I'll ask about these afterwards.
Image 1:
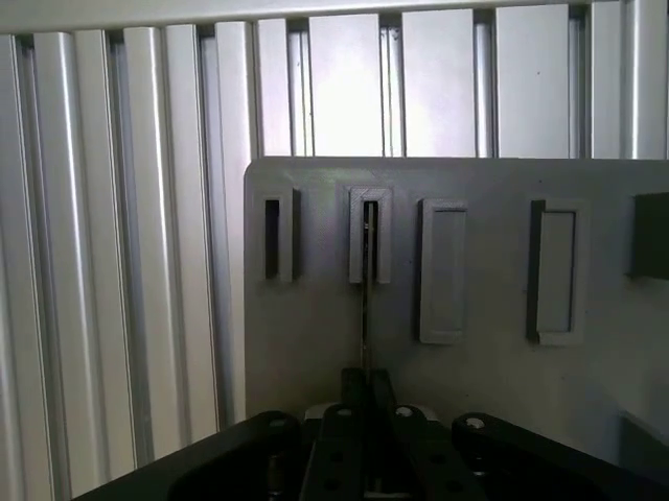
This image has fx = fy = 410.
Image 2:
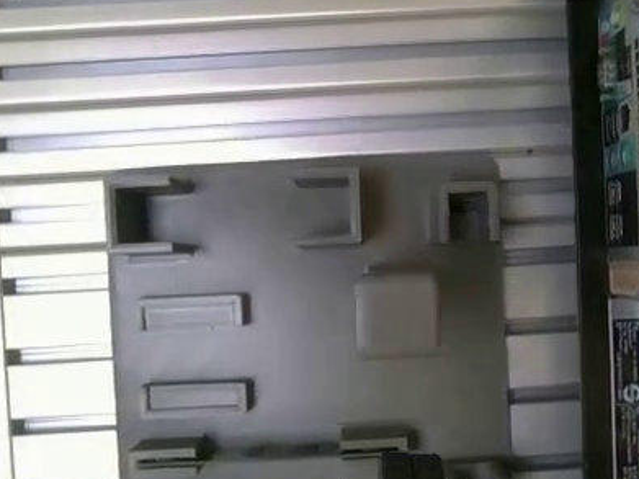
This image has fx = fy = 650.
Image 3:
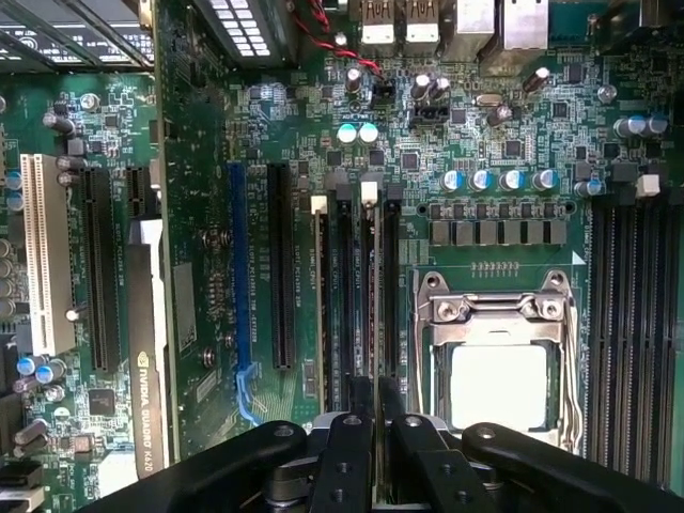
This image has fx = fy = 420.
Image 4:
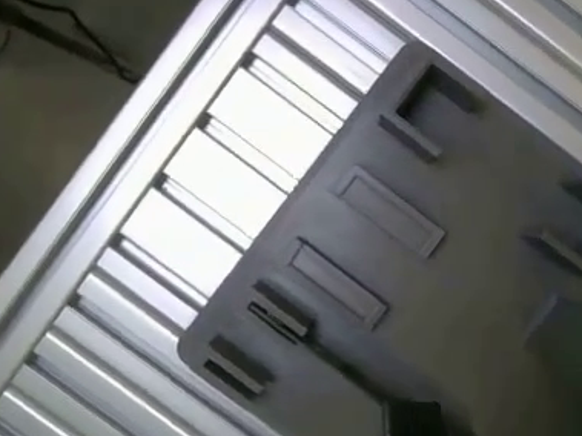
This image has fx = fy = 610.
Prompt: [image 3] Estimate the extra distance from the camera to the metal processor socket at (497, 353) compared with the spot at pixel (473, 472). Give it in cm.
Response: 10.5 cm.

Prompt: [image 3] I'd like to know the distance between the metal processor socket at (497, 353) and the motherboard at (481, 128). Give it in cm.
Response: 10.0 cm.

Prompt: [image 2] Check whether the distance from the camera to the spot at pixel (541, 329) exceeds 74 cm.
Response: Nope.

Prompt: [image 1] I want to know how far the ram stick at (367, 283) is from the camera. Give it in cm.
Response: 16.6 cm.

